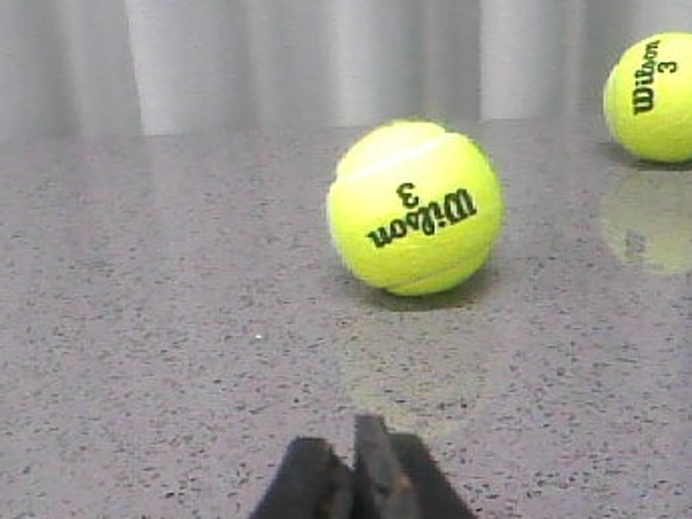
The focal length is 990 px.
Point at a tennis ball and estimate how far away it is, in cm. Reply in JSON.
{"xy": [413, 210], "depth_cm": 35.8}
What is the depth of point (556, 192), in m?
0.503
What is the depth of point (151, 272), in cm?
43.5
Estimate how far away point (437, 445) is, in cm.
29.1
